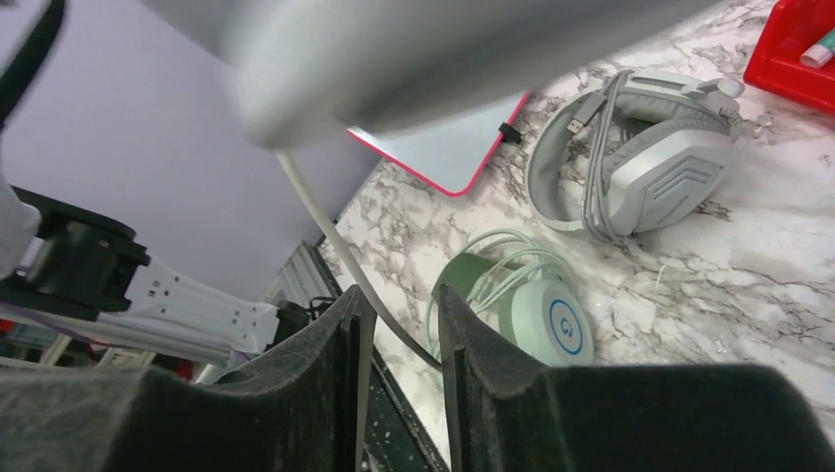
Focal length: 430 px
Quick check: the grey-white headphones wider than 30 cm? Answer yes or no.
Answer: no
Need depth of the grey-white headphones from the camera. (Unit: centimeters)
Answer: 37.2 cm
